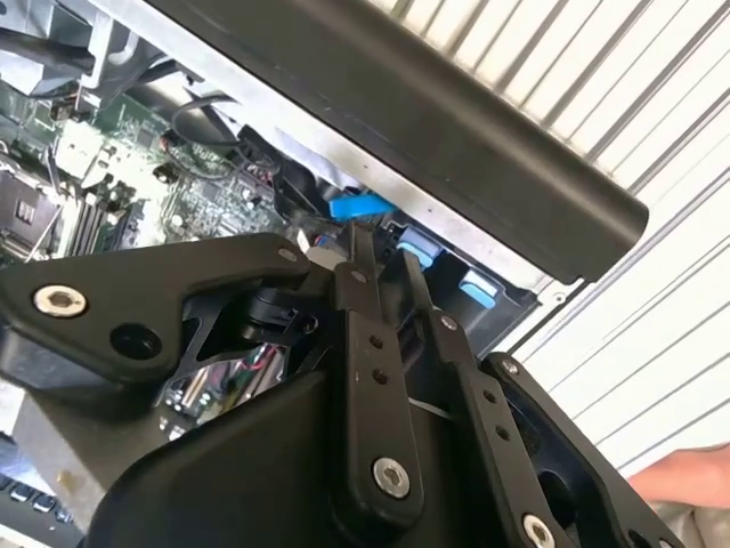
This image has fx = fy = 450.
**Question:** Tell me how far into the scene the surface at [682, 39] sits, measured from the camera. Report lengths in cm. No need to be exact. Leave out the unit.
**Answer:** 26

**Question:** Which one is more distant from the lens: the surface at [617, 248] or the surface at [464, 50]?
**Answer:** surface at [464, 50]

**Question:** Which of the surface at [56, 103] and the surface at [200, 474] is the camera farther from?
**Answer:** surface at [56, 103]

